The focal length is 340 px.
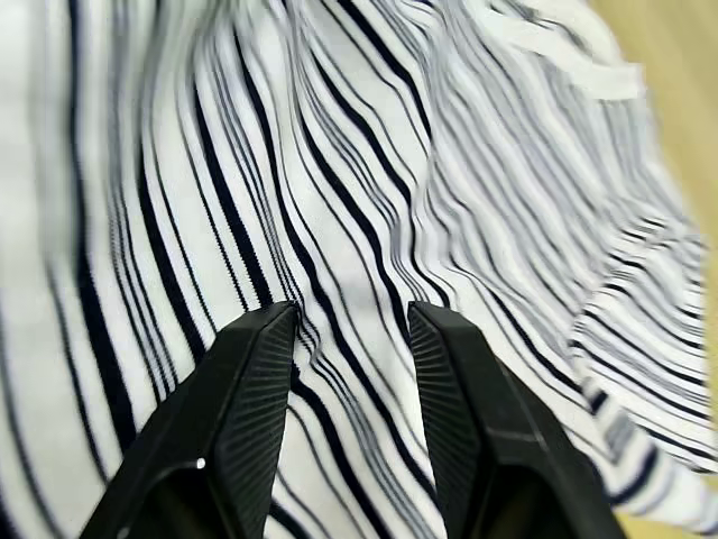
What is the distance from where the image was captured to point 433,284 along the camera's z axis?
0.141 meters

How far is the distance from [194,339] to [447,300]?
0.315 ft

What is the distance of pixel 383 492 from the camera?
0.108 metres

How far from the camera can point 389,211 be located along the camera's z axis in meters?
0.134

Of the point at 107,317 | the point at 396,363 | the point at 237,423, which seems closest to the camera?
the point at 237,423

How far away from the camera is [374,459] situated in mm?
109

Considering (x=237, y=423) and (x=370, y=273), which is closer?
(x=237, y=423)

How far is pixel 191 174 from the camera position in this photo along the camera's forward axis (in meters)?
0.104

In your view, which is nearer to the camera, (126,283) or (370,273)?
(126,283)

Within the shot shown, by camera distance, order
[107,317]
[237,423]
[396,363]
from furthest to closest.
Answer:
[396,363], [107,317], [237,423]

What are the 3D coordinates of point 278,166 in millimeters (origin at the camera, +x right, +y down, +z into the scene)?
(-28, -43, 118)

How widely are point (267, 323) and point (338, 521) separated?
0.068m

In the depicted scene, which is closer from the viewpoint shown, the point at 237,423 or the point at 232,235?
the point at 237,423

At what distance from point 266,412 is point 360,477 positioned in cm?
5.1

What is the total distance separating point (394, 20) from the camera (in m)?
0.149

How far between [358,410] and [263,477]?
0.045 m

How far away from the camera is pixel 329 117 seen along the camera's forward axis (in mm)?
131

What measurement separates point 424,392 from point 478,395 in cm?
2.5

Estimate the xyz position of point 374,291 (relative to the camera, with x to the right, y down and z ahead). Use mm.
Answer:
(6, 1, 122)

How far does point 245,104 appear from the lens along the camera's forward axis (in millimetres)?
116

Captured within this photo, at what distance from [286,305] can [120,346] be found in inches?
1.71

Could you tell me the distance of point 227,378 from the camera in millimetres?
62

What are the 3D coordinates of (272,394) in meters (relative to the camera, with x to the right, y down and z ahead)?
(-0.019, 0.023, 0.076)
